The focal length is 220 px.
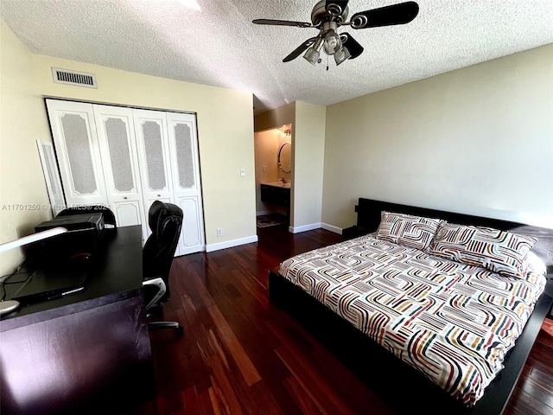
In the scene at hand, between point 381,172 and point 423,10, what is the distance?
6.93 ft

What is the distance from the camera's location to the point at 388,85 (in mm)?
3033

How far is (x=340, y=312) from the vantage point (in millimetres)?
1534

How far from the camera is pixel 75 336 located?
1.04m

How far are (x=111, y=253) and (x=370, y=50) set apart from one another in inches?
113

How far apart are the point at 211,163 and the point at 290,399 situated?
286 cm

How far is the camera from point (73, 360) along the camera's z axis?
1060 mm

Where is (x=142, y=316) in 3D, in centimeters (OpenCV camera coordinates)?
(-73, 59, 118)

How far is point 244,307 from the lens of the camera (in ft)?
6.97

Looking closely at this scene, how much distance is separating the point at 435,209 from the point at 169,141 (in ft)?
12.1

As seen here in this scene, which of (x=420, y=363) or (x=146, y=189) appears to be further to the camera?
(x=146, y=189)

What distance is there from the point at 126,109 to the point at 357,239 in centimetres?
326

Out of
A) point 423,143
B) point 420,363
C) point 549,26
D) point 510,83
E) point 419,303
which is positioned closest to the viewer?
point 420,363

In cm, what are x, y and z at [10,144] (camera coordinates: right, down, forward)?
(-189, -44, 153)

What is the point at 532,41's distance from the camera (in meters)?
1.92

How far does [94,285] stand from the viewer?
113cm

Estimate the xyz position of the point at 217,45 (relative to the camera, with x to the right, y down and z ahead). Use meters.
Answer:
(-0.55, -1.51, 2.02)

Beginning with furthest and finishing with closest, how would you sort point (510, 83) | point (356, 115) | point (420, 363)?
point (356, 115), point (510, 83), point (420, 363)

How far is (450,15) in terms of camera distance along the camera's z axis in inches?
64.0

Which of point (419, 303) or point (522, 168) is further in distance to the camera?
point (522, 168)

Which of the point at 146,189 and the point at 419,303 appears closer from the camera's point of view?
the point at 419,303

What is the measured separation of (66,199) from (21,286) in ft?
6.02

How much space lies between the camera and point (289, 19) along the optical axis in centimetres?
171
